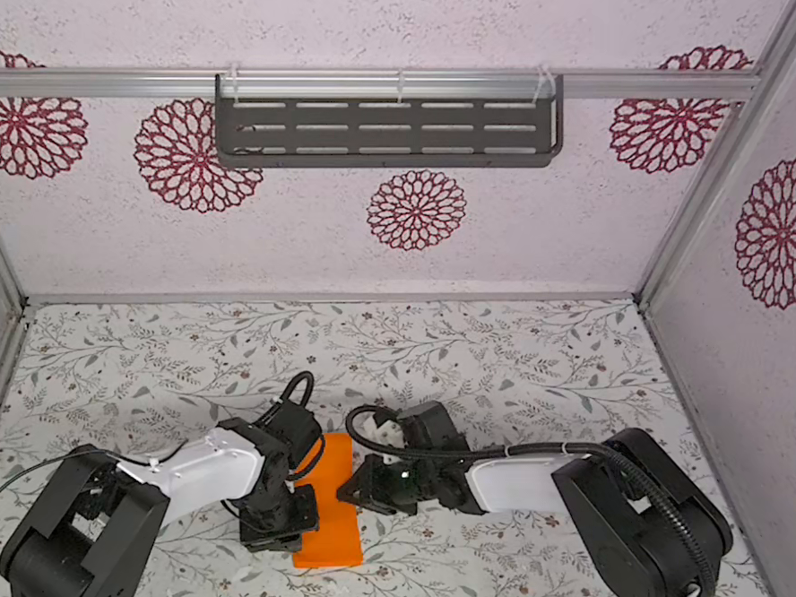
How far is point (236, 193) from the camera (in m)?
1.117
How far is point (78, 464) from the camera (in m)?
0.531
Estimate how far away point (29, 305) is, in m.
1.267
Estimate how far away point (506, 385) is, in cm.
111.6
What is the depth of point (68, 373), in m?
1.134
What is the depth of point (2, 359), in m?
1.211
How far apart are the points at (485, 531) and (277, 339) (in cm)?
47.4
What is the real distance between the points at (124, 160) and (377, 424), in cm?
57.8
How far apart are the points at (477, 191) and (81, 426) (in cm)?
75.4
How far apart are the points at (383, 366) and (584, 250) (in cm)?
43.8
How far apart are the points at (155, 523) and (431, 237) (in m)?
0.840
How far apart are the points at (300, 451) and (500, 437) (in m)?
0.393
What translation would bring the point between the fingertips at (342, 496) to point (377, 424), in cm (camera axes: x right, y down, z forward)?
4.8, -10.8, -2.9
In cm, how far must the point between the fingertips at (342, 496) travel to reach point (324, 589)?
14.2
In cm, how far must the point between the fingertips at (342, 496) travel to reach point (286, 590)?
16.2
